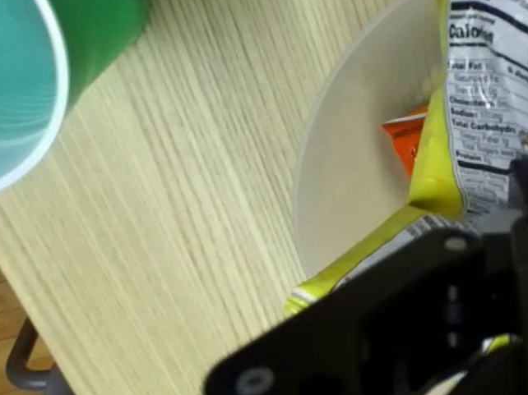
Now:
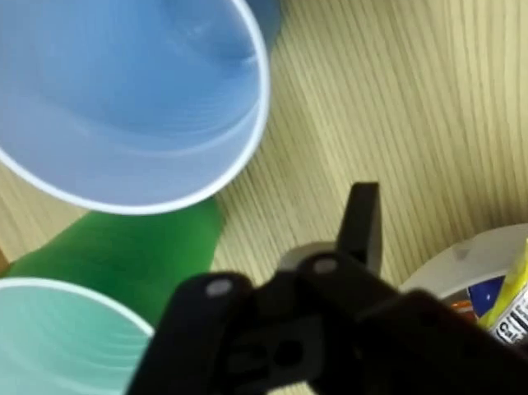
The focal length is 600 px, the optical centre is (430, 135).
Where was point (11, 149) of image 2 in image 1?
out of view
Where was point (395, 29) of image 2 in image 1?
out of view
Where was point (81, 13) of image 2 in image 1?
out of view
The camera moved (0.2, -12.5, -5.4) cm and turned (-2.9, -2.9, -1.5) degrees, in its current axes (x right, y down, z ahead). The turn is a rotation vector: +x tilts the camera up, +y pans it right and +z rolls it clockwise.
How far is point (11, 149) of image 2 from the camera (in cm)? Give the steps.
In image 1: out of view, so can't triangulate
Estimated depth ≈ 18.7 cm
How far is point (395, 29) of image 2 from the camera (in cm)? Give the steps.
In image 1: out of view, so can't triangulate
Estimated depth ≈ 29.3 cm
